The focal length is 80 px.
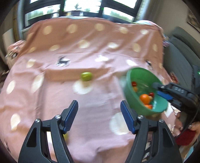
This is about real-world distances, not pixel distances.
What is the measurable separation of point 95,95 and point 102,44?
1.152ft

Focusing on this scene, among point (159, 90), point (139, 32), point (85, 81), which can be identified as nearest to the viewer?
point (159, 90)

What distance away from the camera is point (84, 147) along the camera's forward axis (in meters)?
0.14

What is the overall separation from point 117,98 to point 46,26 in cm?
62.7

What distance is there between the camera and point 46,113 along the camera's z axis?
177mm

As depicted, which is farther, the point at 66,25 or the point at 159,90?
the point at 66,25

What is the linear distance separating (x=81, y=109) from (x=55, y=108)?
0.269 feet

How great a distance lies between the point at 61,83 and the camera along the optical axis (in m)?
0.26

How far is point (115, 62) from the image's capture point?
400 mm

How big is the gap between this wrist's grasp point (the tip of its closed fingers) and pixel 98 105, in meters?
0.11

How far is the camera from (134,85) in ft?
0.98

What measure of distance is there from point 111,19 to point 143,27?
2.575 ft

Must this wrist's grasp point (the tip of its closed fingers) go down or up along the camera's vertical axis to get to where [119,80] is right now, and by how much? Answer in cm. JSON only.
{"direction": "up", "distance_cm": 4.1}

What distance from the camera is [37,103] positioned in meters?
0.16

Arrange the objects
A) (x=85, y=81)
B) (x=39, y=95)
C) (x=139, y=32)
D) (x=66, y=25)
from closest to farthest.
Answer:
(x=39, y=95) < (x=85, y=81) < (x=66, y=25) < (x=139, y=32)

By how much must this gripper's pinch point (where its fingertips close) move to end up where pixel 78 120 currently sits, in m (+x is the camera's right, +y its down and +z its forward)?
(-0.060, 0.074, 0.061)

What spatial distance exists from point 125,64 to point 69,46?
0.35 metres

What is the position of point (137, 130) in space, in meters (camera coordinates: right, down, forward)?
(0.038, 0.049, 0.059)

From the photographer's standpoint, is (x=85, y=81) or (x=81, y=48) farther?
(x=81, y=48)

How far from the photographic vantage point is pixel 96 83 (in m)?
0.29

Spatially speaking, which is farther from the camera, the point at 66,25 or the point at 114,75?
the point at 66,25

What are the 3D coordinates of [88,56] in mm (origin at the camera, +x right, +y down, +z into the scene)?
(-61, -136, 386)

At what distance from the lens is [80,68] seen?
0.28 metres

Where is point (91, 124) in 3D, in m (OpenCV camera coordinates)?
(-0.024, 0.119, 0.191)

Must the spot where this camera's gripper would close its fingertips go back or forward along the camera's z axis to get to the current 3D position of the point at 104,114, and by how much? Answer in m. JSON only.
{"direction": "forward", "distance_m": 0.085}

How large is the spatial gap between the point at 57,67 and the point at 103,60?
0.20 metres

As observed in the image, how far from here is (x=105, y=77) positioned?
0.28 meters
